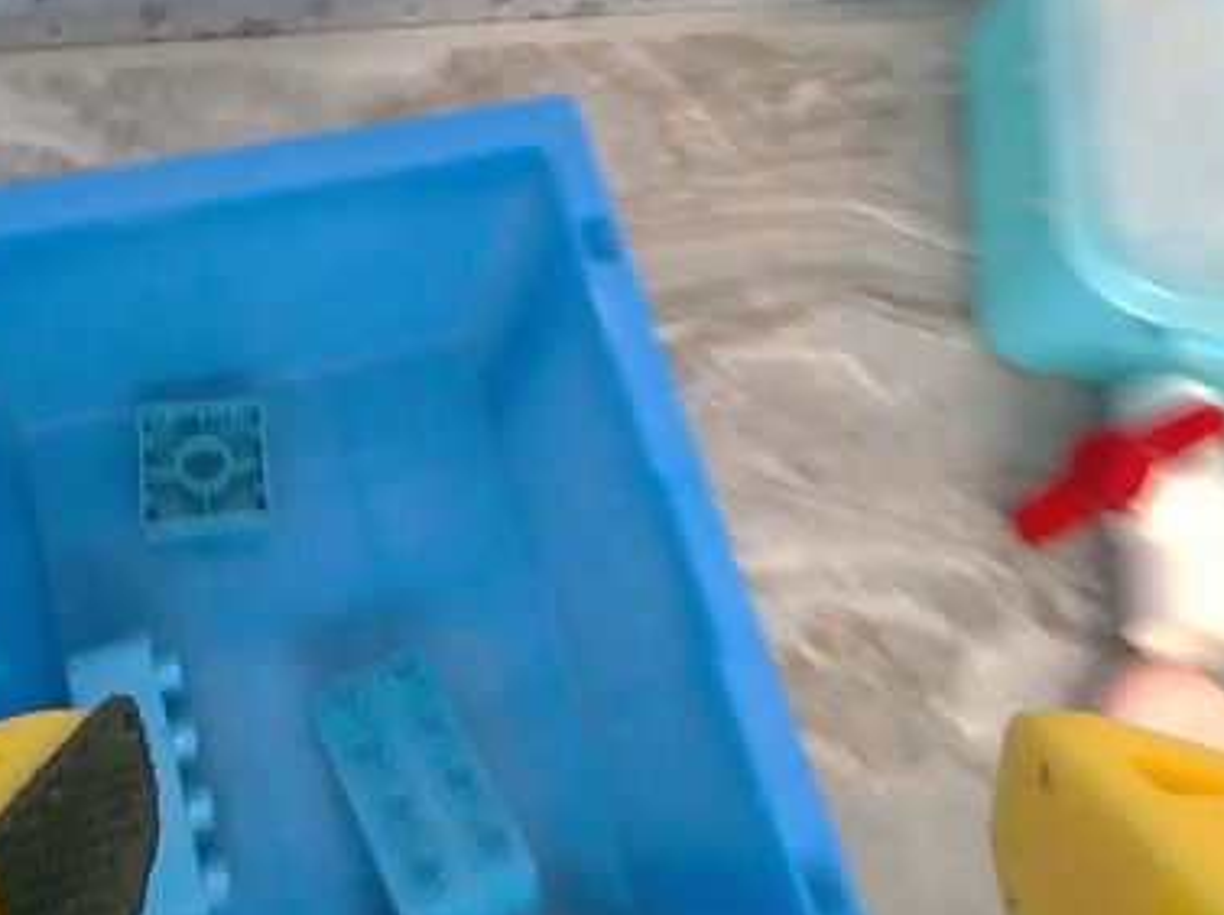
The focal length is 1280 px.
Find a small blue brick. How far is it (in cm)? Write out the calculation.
Location: (439, 829)
Edges: (364, 829), (489, 775)
Span in the image = √((489 − 364)² + (829 − 775)²) = 136 px
Actual span ≈ 3.1 cm
Depth = focal length × actual span ÷ span in the image = 1280 × 3.1 ÷ 136 = 29.2 cm
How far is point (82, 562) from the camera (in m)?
0.330
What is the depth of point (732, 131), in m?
0.432
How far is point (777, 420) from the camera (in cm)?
39.2
